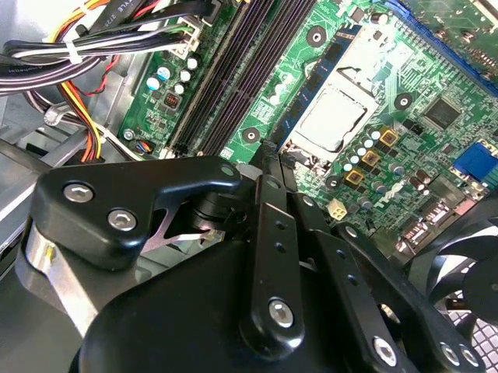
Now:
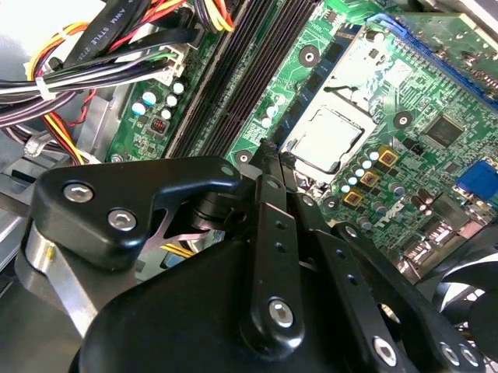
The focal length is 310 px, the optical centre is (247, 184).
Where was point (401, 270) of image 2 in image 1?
[399, 250]
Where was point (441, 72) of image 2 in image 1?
[441, 55]
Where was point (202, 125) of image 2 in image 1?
[213, 102]
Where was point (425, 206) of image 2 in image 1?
[423, 185]
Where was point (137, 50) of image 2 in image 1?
[159, 18]
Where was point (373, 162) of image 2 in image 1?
[374, 141]
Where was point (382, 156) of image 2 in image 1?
[383, 135]
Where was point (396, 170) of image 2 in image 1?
[396, 151]
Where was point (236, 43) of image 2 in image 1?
[248, 22]
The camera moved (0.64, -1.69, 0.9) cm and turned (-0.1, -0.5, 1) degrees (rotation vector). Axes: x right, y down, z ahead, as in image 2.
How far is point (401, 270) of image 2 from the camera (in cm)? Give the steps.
Same point in image 1: (399, 250)
Lens distortion: small
Corrected for the turn = (399, 250) rotated by (0.1, 0.5, -1) degrees = (403, 247)
Shift in y = 247 - 270 = -23 px
Pixels from centre = 247 - 184 = 63 px
Depth = (focal length · move down - pixels from centre · move ahead) / shift = (310 · (-1.69) - 63 · 0.9) / (-23) = (-523.9 - 56.7) / (-23) = -580.6 / (-23) = 25.2 cm
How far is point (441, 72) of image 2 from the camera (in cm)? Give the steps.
Same point in image 1: (441, 55)
Lens distortion: small
Corrected for the turn = (441, 55) rotated by (0.1, 0.5, -1) degrees = (443, 50)
Shift in y = 50 - 72 = -22 px
Pixels from centre = 50 - 184 = -134 px
Depth = (focal length · move down - pixels from centre · move ahead) / shift = (310 · (-1.69) - (-134) · 0.9) / (-22) = (-523.9 - (-120.6)) / (-22) = -403.3 / (-22) = 18.3 cm
